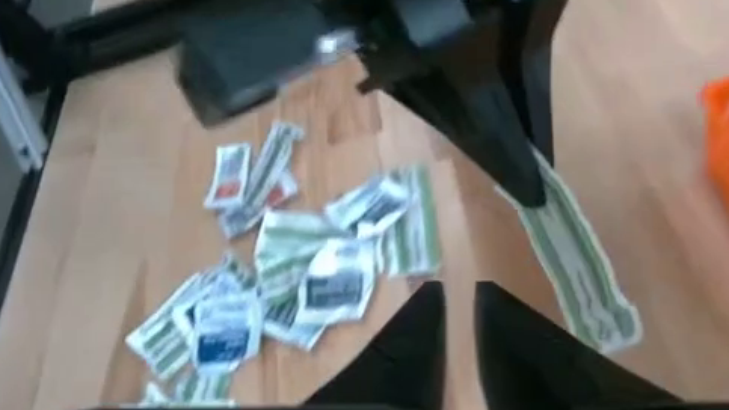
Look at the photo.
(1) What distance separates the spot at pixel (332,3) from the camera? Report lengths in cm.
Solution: 15.3 cm
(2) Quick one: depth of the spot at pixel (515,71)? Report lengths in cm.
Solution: 16.7 cm
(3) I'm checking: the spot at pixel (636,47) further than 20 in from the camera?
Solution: No
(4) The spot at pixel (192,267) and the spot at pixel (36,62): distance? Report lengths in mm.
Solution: 308 mm
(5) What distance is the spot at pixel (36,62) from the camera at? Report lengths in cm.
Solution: 51.2 cm
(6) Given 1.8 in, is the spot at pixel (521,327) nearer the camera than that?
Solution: No
